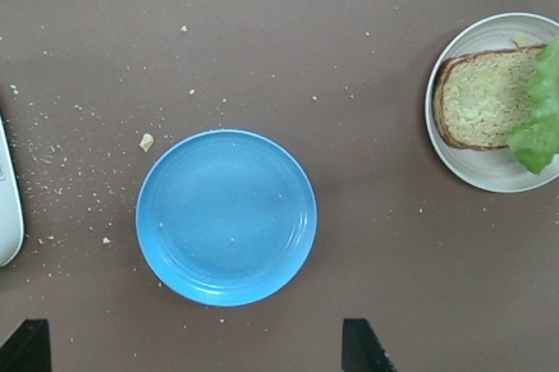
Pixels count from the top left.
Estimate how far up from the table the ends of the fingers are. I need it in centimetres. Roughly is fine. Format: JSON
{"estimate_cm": 40}
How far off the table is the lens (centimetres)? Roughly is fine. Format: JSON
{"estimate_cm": 55}
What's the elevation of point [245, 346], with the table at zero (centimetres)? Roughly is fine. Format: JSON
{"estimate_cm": 0}
